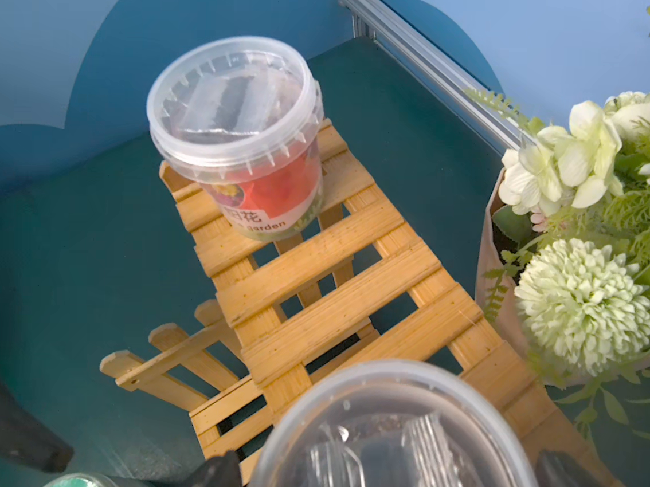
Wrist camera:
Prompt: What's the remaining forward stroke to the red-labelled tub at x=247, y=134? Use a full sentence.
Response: The forward distance from the fingertips along the tool axis to the red-labelled tub is 9.0 centimetres.

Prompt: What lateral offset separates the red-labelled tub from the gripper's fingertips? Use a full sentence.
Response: The left/right gap between the gripper fingers and the red-labelled tub measures 5.3 centimetres left.

